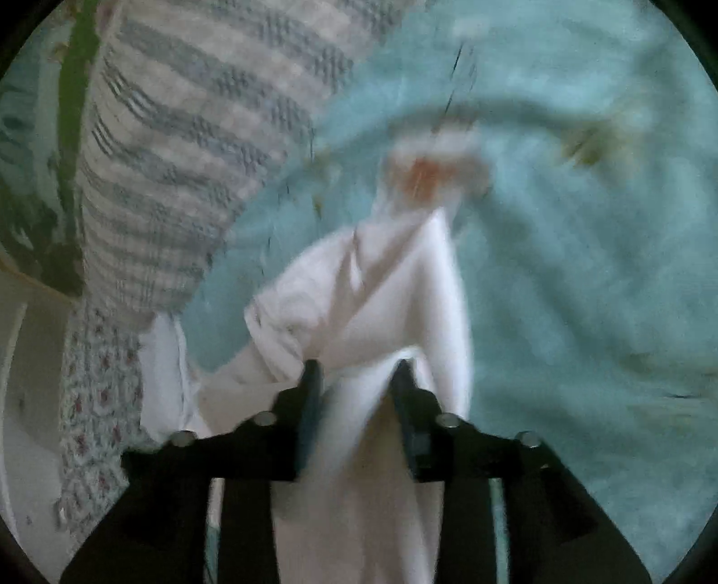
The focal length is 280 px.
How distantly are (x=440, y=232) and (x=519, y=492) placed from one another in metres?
0.12

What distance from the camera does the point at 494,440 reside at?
6.7 centimetres

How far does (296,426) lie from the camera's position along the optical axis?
75 millimetres

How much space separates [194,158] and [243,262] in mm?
156

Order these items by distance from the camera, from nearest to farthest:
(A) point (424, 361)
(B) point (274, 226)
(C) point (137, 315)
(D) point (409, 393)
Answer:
(D) point (409, 393)
(A) point (424, 361)
(B) point (274, 226)
(C) point (137, 315)

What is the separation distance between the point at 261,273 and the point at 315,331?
0.17m

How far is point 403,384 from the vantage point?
0.323ft

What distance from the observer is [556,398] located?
0.262ft

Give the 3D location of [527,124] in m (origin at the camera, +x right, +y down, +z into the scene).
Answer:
(0.086, -0.086, 0.104)

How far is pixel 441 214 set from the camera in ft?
0.47

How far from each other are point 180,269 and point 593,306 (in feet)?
1.83

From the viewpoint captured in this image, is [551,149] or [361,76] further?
[361,76]

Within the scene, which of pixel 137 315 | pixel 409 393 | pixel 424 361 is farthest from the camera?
pixel 137 315

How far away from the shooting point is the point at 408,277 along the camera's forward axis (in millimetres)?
140

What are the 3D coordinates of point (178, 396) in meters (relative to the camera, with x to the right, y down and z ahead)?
(-0.419, 0.240, 0.518)

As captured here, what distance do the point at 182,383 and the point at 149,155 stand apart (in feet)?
1.66

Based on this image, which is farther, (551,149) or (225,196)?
(225,196)

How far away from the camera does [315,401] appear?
10.0 cm

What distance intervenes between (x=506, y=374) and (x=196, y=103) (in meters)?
0.35

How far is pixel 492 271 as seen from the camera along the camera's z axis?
0.381 ft

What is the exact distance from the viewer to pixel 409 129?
0.542 feet

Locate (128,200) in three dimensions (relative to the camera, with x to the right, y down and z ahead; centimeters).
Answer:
(-33.5, -13.5, 28.6)

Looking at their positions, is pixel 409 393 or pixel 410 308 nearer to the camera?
pixel 409 393
